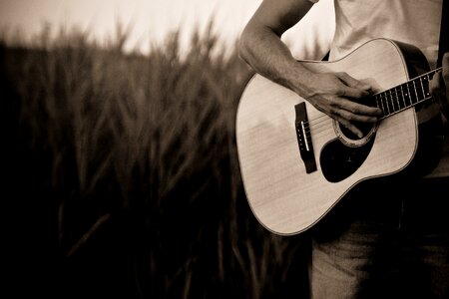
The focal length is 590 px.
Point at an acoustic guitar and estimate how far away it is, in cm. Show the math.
Pixel: (318, 143)
Opposite edges: (246, 194), (428, 65)
Apparent size = sqrt((428 - 246)^2 + (194 - 65)^2) = 223 px
Actual size ≈ 51.5 cm
Distance = focal length * actual size / apparent size = 590 * 51.5 / 223 = 136.3 cm
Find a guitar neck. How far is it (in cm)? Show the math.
Pixel: (404, 95)
Opposite edges: (372, 106), (441, 68)
Apparent size = sqrt((441 - 372)^2 + (106 - 68)^2) = 79 px
Actual size ≈ 16.1 cm
Distance = focal length * actual size / apparent size = 590 * 16.1 / 79 = 120.2 cm
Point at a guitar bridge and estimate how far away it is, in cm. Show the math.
Pixel: (304, 138)
Opposite edges: (299, 103), (309, 172)
Apparent size = sqrt((309 - 299)^2 + (172 - 103)^2) = 70 px
Actual size ≈ 16.6 cm
Distance = focal length * actual size / apparent size = 590 * 16.6 / 70 = 139.9 cm
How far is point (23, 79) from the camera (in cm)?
138.6
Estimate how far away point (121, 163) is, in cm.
145.3
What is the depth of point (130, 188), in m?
1.448
